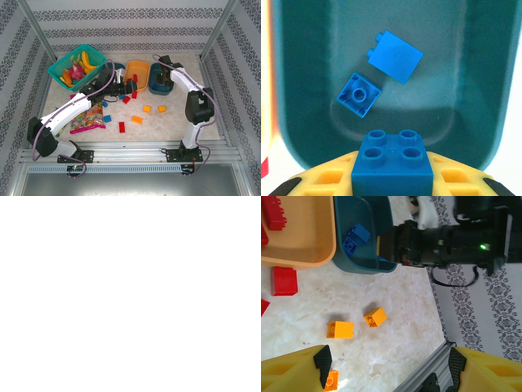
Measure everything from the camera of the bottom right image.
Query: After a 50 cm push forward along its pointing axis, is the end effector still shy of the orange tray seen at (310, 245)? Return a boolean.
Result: False
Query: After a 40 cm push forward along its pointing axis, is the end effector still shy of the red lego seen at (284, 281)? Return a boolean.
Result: False
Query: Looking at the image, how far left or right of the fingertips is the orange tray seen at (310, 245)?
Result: Left by 15.9 cm
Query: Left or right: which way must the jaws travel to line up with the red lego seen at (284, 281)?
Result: Left
